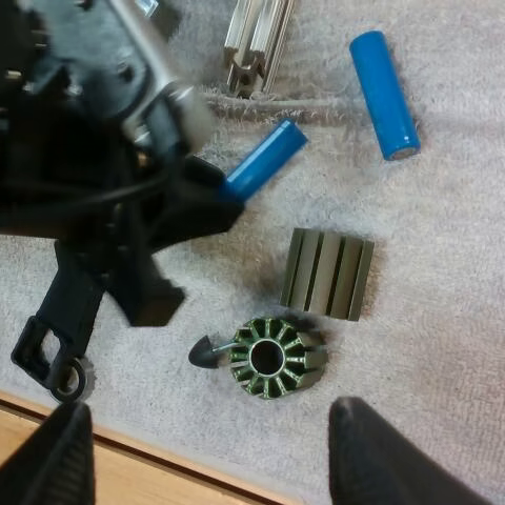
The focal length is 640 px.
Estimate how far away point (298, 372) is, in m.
0.305
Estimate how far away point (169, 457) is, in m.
0.376
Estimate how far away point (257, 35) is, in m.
0.344
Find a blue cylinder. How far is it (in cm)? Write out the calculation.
Position in the image: (389, 110)
Edge pixels: (363, 34), (404, 157)
Size in the image = sqrt((404 - 363)**2 + (157 - 34)**2) = 130 px
Physical size ~ 6.6 cm
Distance = focal length * physical size / size in the image = 640 * 6.6 / 130 = 32.5 cm
